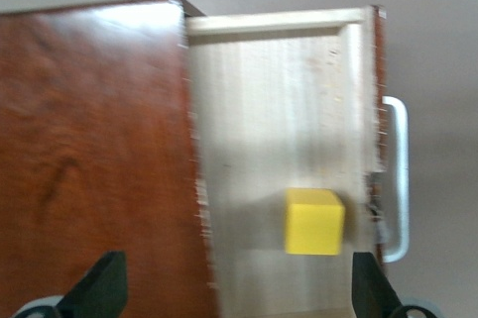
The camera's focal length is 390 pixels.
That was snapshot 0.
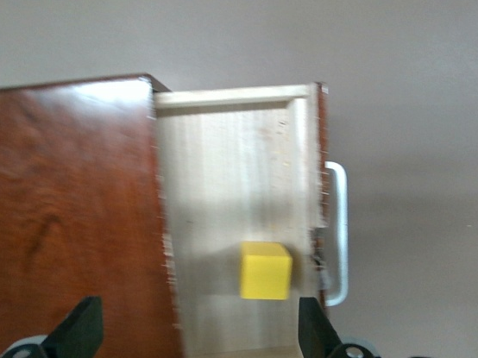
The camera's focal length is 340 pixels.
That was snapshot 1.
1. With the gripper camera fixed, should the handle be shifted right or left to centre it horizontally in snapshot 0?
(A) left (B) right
A
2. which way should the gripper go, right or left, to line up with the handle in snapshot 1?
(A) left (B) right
B
